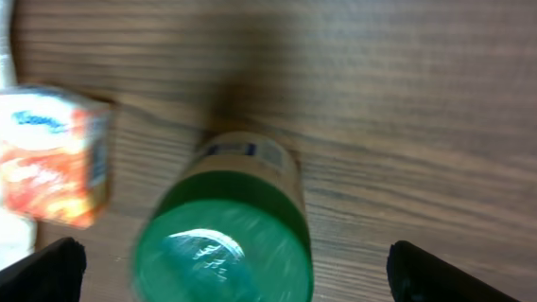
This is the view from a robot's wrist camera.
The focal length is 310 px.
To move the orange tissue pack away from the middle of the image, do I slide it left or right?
Left.
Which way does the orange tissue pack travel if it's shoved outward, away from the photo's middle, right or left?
Left.
